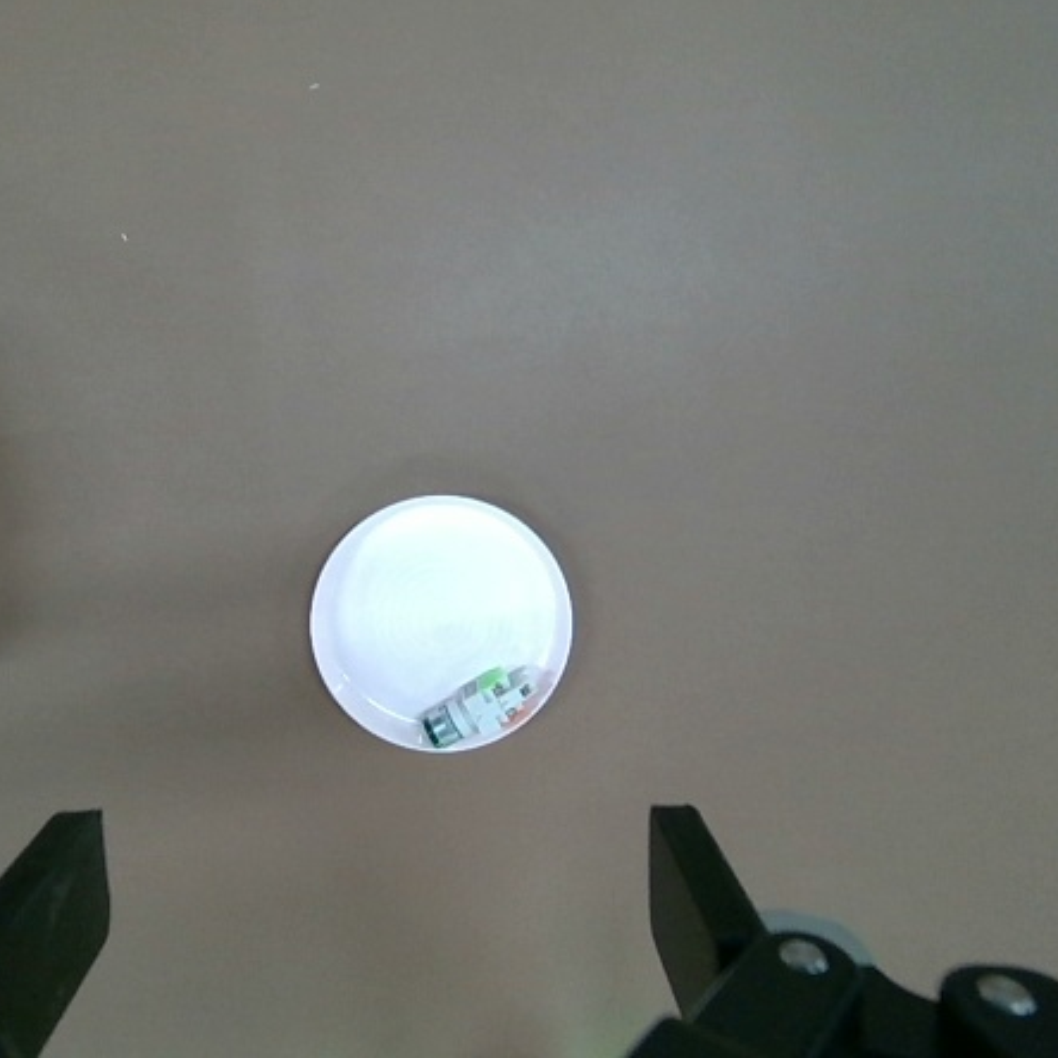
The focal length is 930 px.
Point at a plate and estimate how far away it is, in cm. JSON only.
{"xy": [442, 594], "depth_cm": 65.9}
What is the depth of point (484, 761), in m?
0.677
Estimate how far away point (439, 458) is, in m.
0.655
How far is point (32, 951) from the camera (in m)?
0.122
